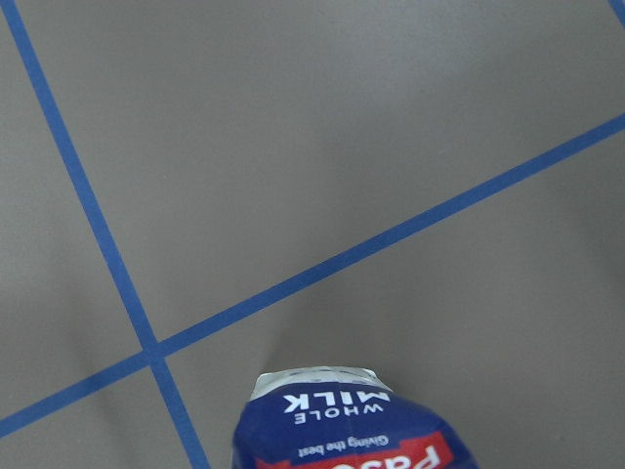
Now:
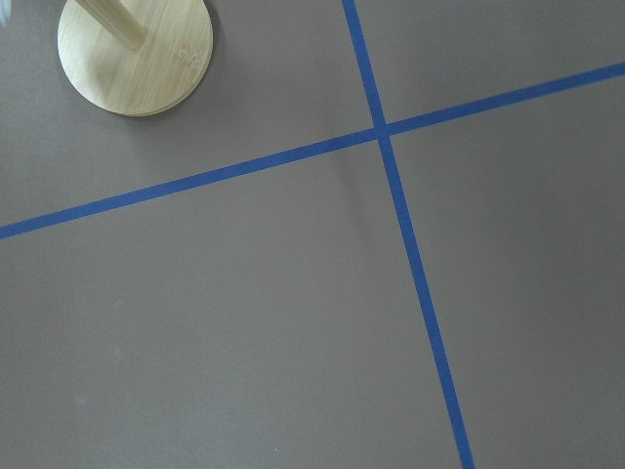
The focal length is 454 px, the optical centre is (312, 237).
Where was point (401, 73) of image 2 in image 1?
[167, 274]
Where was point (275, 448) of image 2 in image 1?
out of view
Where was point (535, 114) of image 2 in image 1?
[343, 292]
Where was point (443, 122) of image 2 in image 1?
[231, 325]
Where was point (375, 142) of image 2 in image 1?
[147, 369]
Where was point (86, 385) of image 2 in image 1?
out of view
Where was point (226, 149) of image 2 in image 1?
out of view
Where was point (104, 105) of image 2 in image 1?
out of view
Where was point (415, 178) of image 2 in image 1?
[207, 407]
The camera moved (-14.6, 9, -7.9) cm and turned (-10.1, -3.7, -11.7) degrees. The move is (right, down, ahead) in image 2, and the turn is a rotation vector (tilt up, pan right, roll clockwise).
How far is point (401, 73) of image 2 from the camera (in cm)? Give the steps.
In image 1: (167, 274)
Lens distortion: small
With the camera's turn undone = (167, 274) rotated by (10.1, 3.7, 11.7) degrees = (201, 167)
Disparity in x = 201 - 401 = -200 px
Pixels from centre = 201 - 312 = -111 px
Depth = (focal length * move right - pixels from centre * move ahead) / disparity = (454 * (-14.6) - (-111) * (-7.9)) / (-200) = (-6628.4 - 876.9) / (-200) = -7505.3 / (-200) = 37.5 cm
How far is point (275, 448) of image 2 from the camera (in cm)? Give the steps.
In image 1: out of view, so can't triangulate
Depth ~ 38.4 cm
